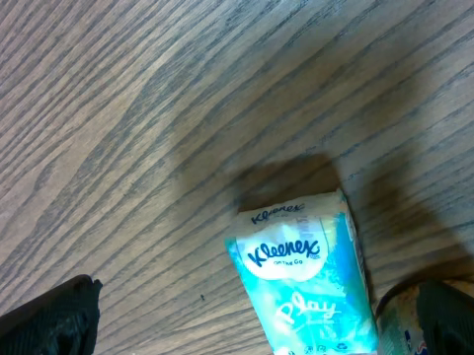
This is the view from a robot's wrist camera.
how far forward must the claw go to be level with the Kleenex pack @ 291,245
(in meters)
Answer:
approx. 0.034 meters
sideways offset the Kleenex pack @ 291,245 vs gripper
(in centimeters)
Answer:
1.0 centimeters to the right
